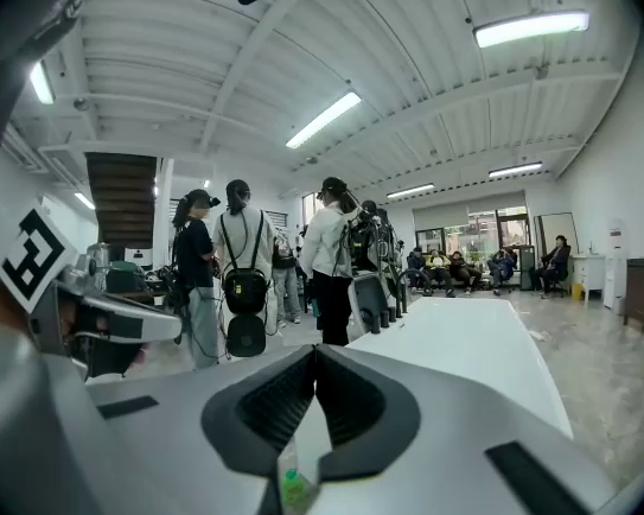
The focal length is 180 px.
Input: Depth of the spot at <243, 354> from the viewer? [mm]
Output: 1040 millimetres
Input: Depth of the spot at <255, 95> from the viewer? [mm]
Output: 1704 millimetres
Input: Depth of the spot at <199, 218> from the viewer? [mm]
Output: 1262 millimetres
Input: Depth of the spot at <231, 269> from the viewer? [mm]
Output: 1020 millimetres
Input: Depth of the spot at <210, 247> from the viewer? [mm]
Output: 1230 millimetres
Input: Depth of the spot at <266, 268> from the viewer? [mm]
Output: 1217 millimetres
